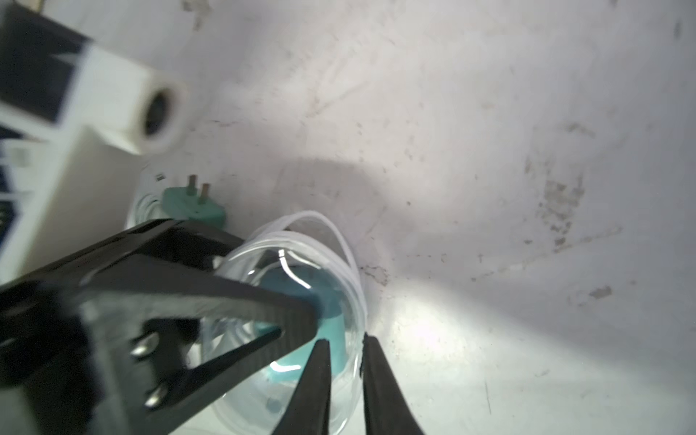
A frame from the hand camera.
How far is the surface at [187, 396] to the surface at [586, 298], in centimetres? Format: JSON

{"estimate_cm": 16.1}

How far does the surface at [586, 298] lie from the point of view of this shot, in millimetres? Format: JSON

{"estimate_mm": 96}

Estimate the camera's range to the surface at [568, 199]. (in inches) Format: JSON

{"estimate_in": 3.8}

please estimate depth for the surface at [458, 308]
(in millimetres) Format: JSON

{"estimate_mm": 117}

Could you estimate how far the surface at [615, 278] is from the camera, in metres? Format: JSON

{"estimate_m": 0.092}

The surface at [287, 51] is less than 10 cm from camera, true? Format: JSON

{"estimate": false}

